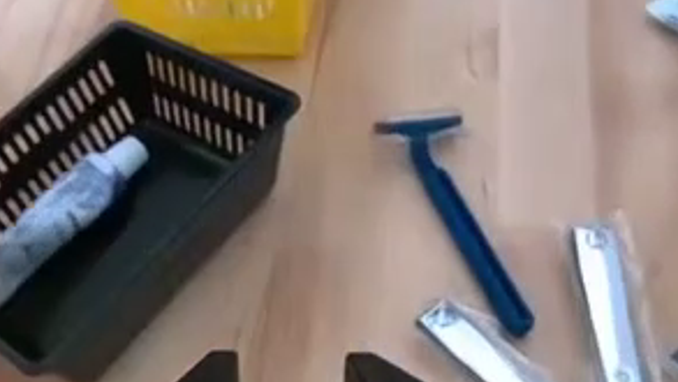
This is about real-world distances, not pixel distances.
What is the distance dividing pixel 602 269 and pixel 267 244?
0.447 ft

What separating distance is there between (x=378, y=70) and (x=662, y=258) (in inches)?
6.39

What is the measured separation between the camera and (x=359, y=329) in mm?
305

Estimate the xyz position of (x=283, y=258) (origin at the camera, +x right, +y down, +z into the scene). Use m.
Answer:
(-0.025, 0.030, 0.329)

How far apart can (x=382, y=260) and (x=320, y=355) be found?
5.2 centimetres

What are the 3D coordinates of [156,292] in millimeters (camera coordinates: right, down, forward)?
(-74, 41, 296)

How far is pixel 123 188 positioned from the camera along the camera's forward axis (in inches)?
14.09

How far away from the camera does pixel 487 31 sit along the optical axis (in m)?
0.413

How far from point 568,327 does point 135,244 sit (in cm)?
18.8

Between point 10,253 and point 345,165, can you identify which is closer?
point 10,253

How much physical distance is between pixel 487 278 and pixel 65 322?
179 mm

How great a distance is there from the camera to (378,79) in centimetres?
39.6

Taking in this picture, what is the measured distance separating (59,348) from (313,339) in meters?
0.103

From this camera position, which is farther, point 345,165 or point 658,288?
point 345,165

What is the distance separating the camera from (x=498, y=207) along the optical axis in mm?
341

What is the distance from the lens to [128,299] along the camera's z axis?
27.4 cm

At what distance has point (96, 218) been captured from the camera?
348 mm

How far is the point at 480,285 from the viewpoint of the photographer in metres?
0.315

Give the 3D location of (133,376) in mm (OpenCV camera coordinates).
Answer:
(-85, 76, 296)

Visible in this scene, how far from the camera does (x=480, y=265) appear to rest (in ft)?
1.028

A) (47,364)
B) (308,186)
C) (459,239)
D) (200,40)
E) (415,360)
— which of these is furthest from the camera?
(200,40)

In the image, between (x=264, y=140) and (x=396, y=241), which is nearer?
(x=264, y=140)

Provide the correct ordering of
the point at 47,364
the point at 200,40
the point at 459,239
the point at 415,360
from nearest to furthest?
the point at 47,364 → the point at 415,360 → the point at 459,239 → the point at 200,40
